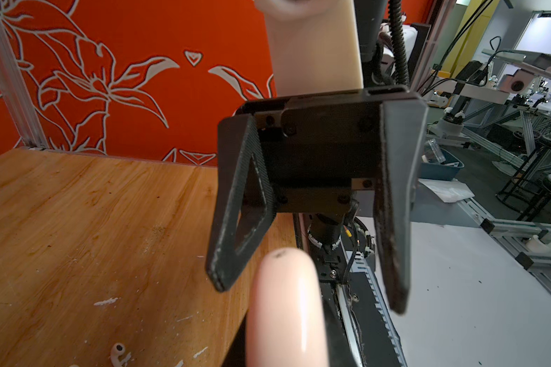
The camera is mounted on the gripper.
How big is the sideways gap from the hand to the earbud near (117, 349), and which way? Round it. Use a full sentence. The left/right gap between the gripper fingers and the earbud near (117, 349) measures 8 inches to the left.
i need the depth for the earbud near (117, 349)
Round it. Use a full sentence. The camera is separated from the earbud near (117, 349) by 11 inches.
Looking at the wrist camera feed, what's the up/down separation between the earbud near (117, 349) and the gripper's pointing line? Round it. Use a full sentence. Aligning the fingers with the earbud near (117, 349), as seen in the wrist camera, takes a vertical move of 9 inches down.
